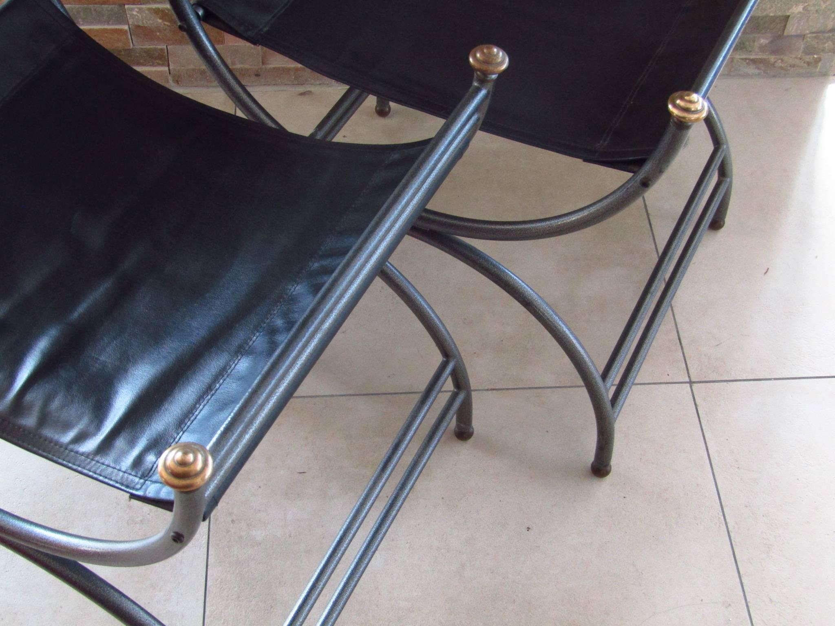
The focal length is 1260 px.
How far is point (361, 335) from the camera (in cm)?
168.3
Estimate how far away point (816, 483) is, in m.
1.542
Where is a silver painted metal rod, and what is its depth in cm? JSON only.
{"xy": [345, 289], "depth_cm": 97.9}
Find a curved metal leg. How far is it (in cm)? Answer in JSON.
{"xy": [549, 325], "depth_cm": 130.4}
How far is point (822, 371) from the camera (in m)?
1.647
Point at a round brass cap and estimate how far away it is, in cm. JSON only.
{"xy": [184, 466], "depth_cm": 84.5}
